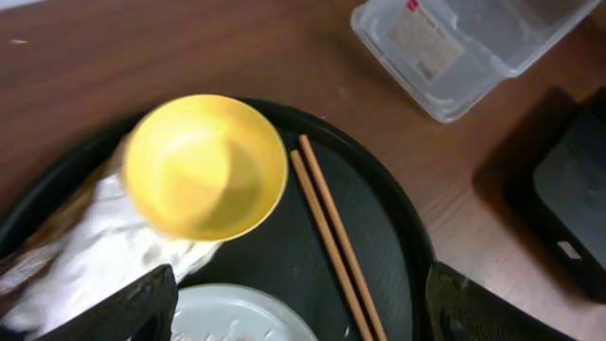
Please report the distance between the lens and the chopsticks at (x=329, y=238). Answer in centimetres. 28 centimetres.
Camera-to-surface at (x=169, y=322) range? Answer in centimetres. 9 centimetres.
I need to know which of the white napkin at (x=85, y=256) and the plate at (x=237, y=317) is farther from the camera. The plate.
